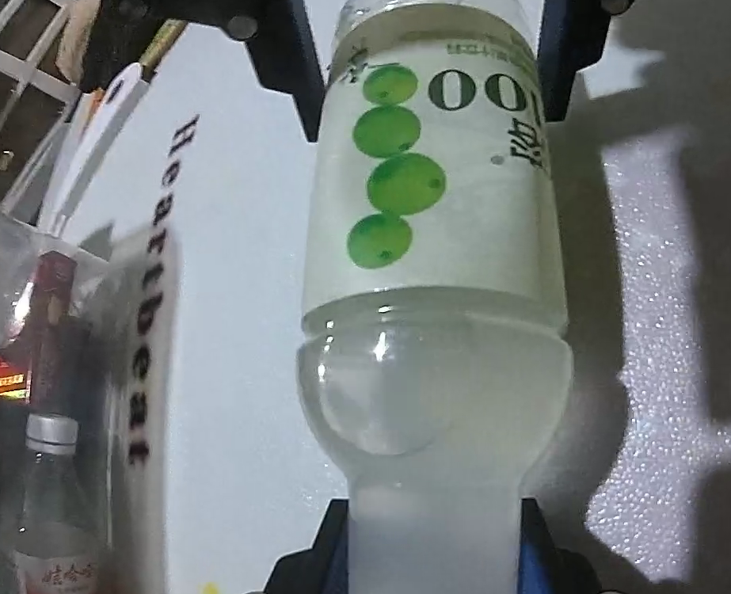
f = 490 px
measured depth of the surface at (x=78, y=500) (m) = 0.219
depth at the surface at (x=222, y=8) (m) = 0.097
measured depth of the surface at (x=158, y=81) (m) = 0.377
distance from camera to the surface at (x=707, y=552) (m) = 0.084
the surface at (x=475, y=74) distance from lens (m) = 0.101
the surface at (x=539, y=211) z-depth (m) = 0.097
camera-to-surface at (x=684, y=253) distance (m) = 0.111
